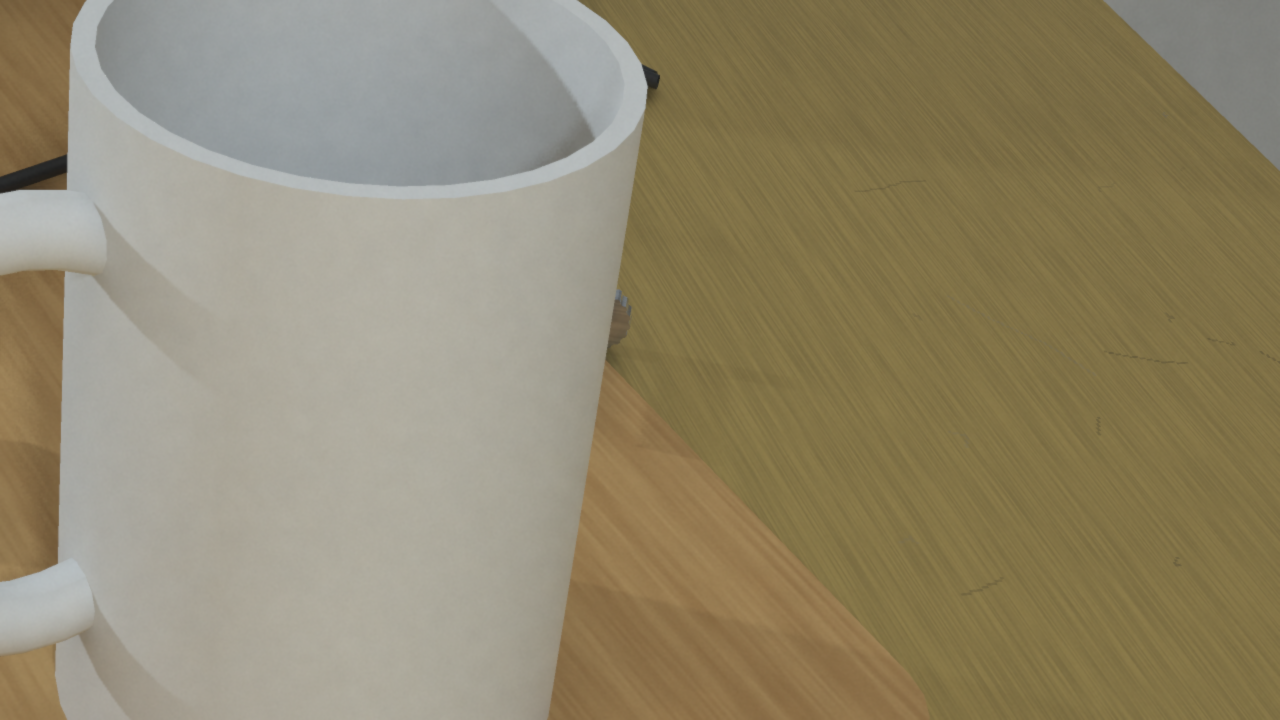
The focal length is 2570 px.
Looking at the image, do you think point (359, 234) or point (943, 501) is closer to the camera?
point (359, 234)

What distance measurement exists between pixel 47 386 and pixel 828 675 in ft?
0.464

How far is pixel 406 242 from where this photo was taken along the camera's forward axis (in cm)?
30.2

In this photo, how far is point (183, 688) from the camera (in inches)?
13.43

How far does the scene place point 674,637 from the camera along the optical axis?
40.1cm

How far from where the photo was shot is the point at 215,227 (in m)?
0.303

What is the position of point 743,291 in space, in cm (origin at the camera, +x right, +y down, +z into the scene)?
(2.0, -1.3, 49.4)

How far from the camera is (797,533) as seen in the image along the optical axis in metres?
0.430

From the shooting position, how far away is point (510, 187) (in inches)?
11.99

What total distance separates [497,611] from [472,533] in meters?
0.017

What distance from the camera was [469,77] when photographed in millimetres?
364

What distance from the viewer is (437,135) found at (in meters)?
0.370

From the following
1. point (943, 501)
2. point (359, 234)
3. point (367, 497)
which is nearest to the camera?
point (359, 234)

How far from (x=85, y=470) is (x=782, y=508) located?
138mm

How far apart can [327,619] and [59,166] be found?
18.8 centimetres

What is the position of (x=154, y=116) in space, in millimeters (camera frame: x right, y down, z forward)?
(-67, -33, 352)

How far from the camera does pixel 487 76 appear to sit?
0.362 meters

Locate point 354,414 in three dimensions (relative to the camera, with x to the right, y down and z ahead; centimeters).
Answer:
(-3.5, 0.7, 31.4)

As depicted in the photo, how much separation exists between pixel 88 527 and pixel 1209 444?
0.220 m

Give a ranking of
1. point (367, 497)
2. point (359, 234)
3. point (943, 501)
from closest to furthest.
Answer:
point (359, 234) < point (367, 497) < point (943, 501)

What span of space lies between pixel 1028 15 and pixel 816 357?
179mm

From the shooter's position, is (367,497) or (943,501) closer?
(367,497)

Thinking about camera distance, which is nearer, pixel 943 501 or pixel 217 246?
pixel 217 246
